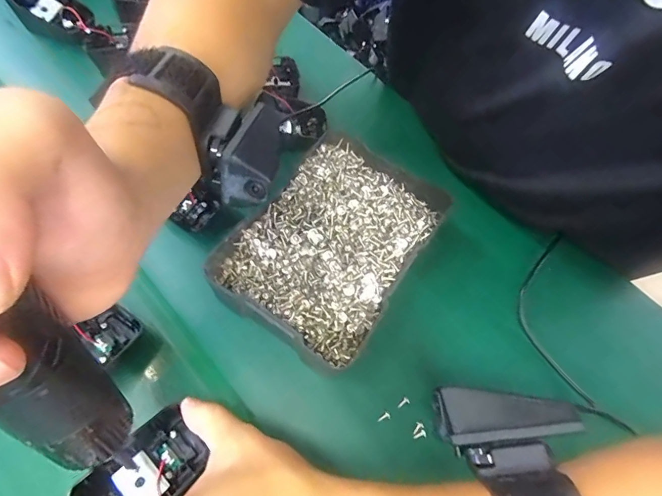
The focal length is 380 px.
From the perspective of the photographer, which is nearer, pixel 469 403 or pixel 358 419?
pixel 469 403

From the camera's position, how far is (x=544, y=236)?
1.083ft

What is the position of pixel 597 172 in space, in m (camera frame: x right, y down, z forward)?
(0.160, -0.045, 0.230)

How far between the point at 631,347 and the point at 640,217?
14.1 centimetres

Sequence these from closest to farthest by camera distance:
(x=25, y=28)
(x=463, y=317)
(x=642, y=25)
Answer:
(x=642, y=25)
(x=463, y=317)
(x=25, y=28)

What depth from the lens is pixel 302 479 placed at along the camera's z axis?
0.582 ft

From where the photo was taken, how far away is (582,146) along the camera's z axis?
0.748 feet

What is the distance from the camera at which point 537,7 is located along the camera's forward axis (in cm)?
20.1

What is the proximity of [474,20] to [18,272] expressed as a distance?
0.26 meters

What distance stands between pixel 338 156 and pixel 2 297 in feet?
0.81

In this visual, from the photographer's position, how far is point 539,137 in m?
0.25

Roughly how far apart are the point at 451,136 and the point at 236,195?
8.08 inches

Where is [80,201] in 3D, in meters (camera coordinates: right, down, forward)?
(-0.073, -0.014, 0.111)

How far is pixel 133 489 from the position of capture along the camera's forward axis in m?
0.22

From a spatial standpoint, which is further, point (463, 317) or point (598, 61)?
point (463, 317)

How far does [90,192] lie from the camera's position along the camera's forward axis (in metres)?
0.11

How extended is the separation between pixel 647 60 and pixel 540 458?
19.5cm

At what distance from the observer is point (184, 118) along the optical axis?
0.19 meters

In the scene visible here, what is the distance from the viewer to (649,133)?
195mm

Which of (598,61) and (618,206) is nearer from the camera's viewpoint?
(598,61)

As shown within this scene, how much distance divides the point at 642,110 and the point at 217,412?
0.909 ft

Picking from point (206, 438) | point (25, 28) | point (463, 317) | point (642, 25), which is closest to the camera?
point (642, 25)

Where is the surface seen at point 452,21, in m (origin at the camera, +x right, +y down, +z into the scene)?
(0.081, -0.151, 0.255)
